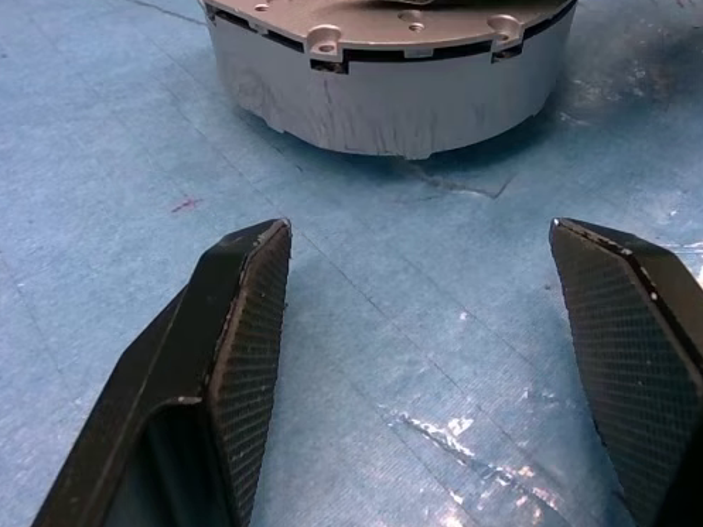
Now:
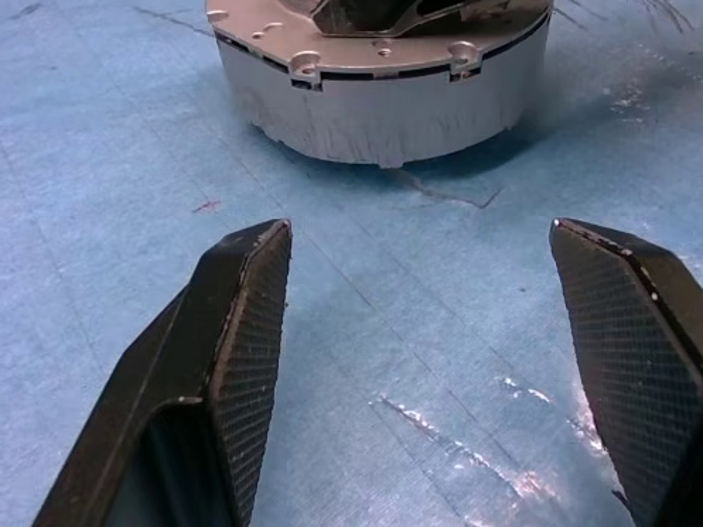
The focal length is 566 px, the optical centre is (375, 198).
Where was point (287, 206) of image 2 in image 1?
[279, 203]
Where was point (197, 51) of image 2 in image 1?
[167, 34]
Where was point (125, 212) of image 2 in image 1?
[93, 215]
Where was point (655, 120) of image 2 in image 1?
[667, 98]
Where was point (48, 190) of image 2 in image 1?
[2, 192]
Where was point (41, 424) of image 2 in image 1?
[2, 471]
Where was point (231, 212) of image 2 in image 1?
[215, 211]
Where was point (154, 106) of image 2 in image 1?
[121, 95]
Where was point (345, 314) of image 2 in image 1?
[353, 322]
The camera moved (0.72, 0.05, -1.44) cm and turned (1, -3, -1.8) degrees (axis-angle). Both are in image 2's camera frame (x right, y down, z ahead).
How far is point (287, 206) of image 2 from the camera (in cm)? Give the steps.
Same point in image 1: (279, 203)
Lens distortion: small
With the camera's turn undone = (279, 203) rotated by (-1, 3, 1.8) degrees = (309, 210)
Parallax in x = 309 - 287 = 22 px
Pixels from centre = 309 - 375 = -66 px
Depth = (focal length * move right - pixels from centre * move ahead) / parallax = (566 * 0.72 - (-66) * (-1.44)) / 22 = (407.52 - 95.04) / 22 = 312.48 / 22 = 14.2 cm
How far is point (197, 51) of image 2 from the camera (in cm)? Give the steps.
Same point in image 1: (167, 34)
Lens distortion: small
With the camera's turn undone = (167, 34) rotated by (-1, 3, 1.8) degrees = (206, 42)
Parallax in x = 206 - 197 = 9 px, too small to triangulate
Estimated depth ≈ 20.2 cm
